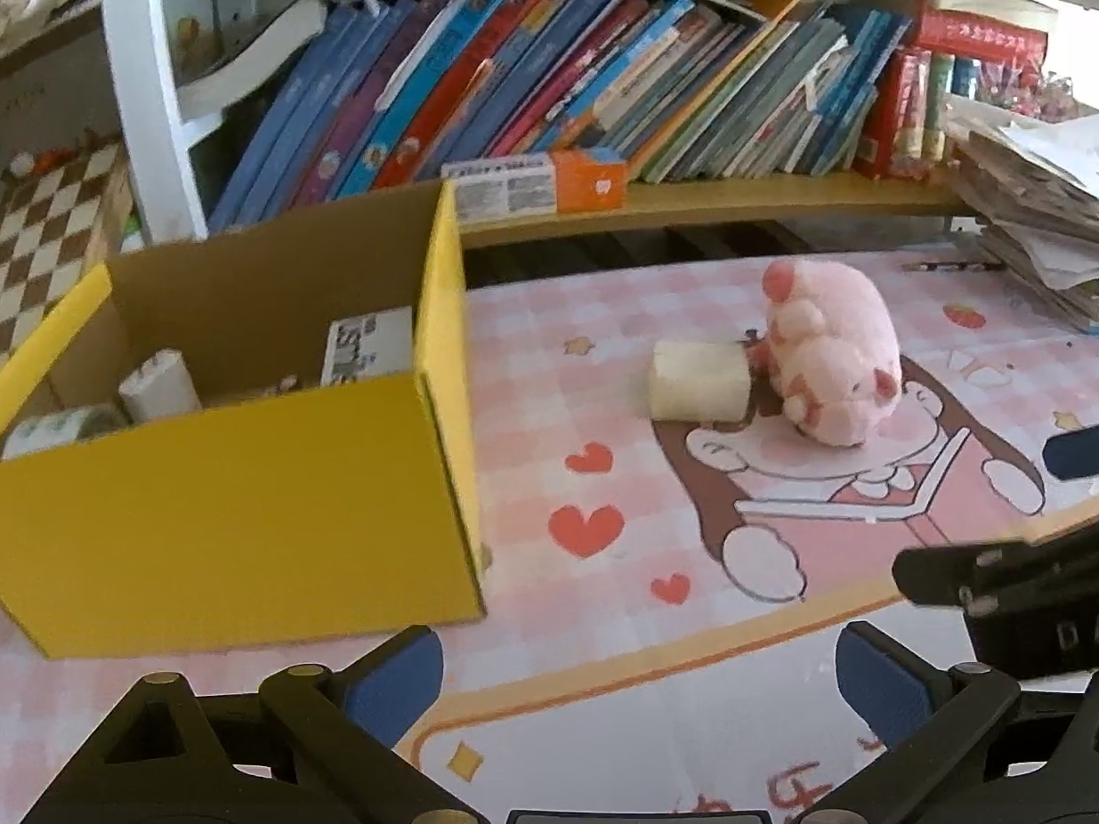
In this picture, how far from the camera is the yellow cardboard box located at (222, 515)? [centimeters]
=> 19.4 cm.
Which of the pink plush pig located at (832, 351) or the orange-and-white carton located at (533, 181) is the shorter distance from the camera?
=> The pink plush pig.
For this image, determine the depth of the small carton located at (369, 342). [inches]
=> 13.6 in.
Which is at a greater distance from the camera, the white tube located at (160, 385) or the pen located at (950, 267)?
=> The pen.
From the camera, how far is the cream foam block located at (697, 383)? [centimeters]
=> 35.2 cm.
